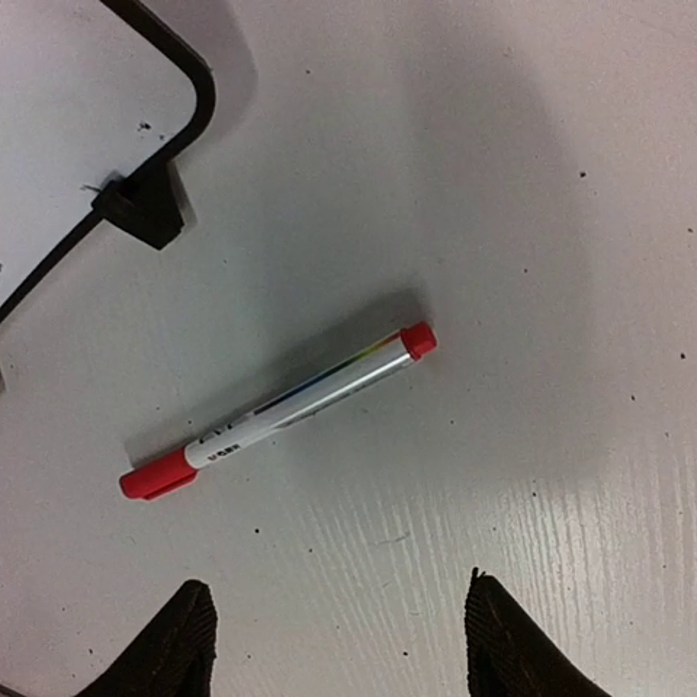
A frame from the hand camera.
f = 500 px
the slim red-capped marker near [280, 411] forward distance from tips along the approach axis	83 millimetres
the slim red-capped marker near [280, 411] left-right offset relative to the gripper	left: 23 millimetres
